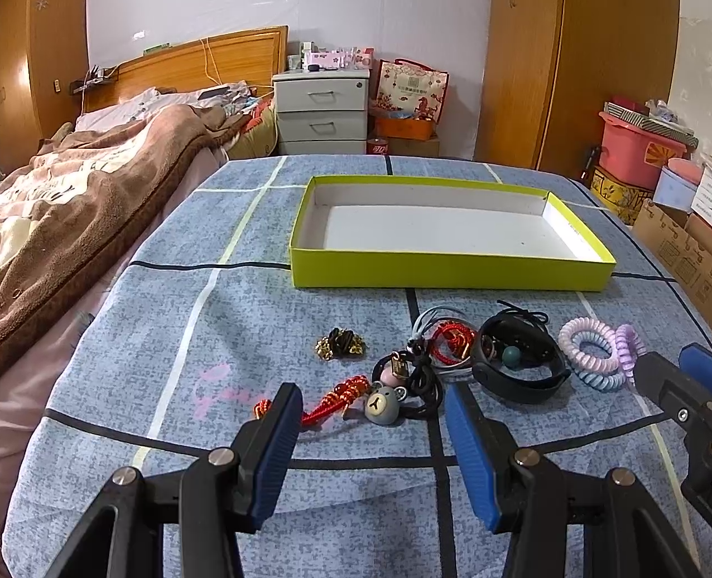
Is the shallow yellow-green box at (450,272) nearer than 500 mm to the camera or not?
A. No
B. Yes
B
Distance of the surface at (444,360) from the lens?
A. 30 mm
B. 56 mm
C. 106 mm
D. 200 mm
D
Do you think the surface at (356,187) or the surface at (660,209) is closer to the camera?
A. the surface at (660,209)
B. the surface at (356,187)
B
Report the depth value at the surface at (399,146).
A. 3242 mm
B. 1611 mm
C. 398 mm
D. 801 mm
B
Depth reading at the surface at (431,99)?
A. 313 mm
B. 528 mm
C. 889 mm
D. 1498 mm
D
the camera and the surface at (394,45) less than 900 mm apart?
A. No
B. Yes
A
